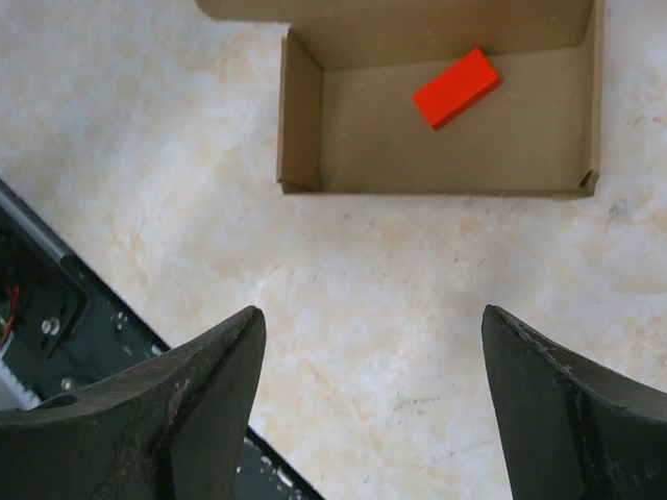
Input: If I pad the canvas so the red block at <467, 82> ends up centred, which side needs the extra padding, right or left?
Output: right
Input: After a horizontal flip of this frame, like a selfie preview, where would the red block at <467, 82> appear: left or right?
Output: left
